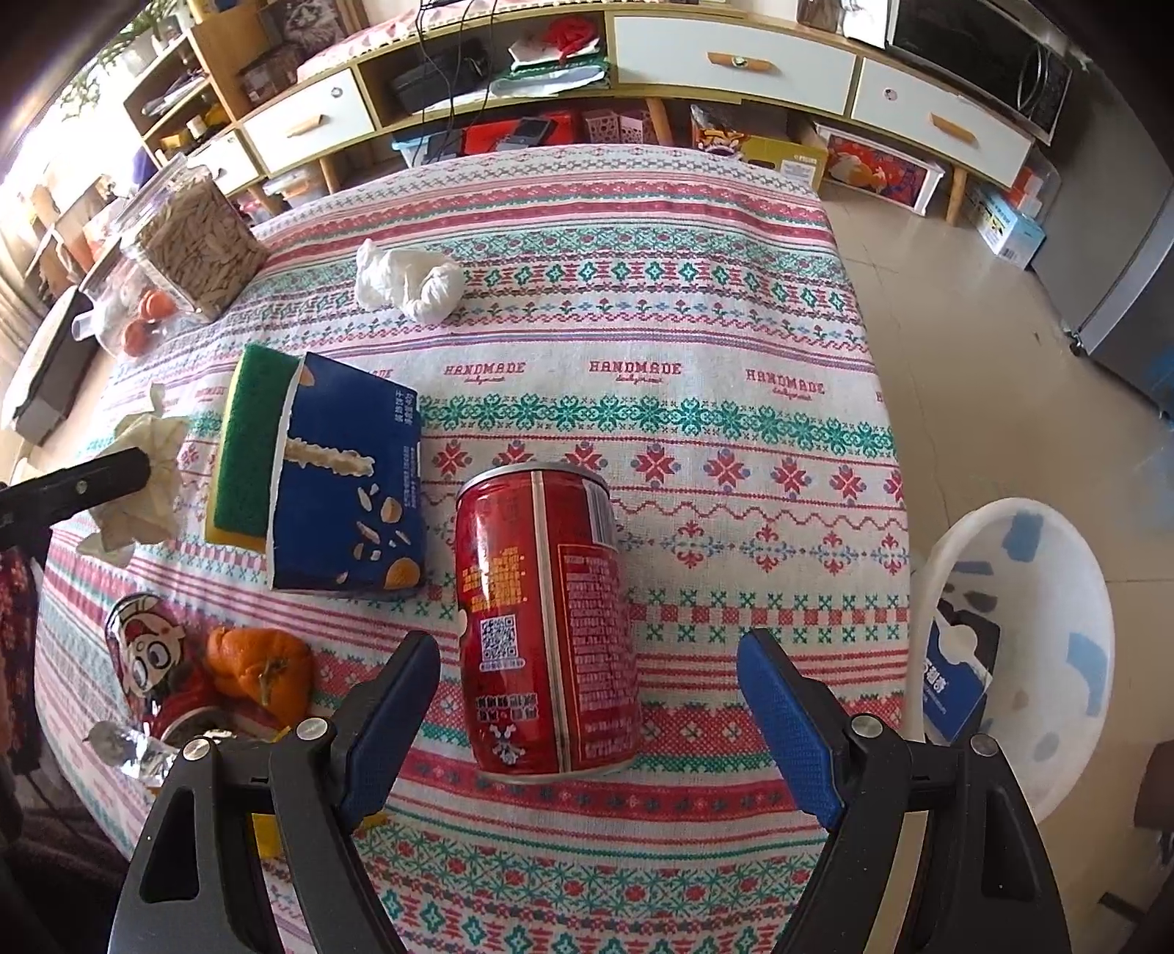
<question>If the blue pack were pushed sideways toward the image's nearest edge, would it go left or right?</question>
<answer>right</answer>
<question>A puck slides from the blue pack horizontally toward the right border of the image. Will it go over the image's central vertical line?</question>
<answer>no</answer>
